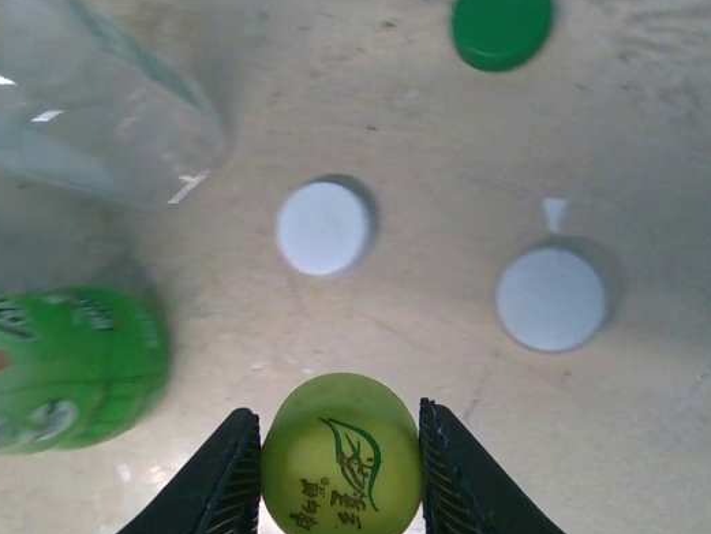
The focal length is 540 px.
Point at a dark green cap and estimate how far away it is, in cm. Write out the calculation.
Position in the image: (502, 18)
Edge pixels: (451, 19), (553, 19)
Apparent size = 553 − 451 = 102 px
Real size ≈ 3.9 cm
Depth = focal length × real size / apparent size = 540 × 3.9 / 102 = 20.6 cm
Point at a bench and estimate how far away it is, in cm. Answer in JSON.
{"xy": [659, 474], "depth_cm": 18.5}
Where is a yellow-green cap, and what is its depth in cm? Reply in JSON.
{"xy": [341, 463], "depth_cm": 9.0}
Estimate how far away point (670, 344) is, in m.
0.189
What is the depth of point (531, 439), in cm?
19.8
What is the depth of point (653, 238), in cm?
19.4
